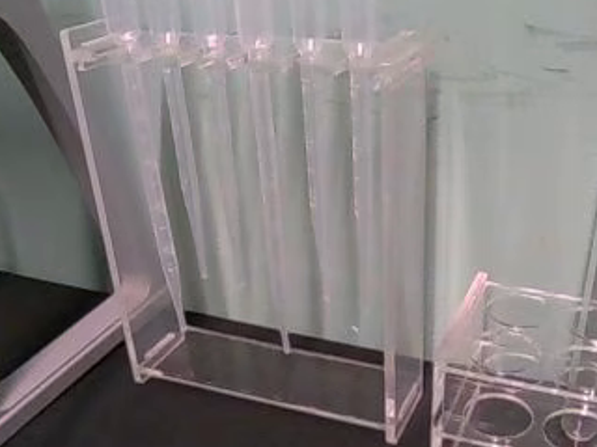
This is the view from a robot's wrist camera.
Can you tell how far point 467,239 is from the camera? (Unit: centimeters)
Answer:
37.1 cm.
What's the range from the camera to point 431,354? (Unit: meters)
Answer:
0.400 m.
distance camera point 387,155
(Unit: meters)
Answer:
0.318 m.
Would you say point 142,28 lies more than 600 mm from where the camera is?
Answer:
Nope.
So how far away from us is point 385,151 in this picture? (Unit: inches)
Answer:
12.5 in.
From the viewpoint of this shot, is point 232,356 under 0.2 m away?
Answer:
Nope.
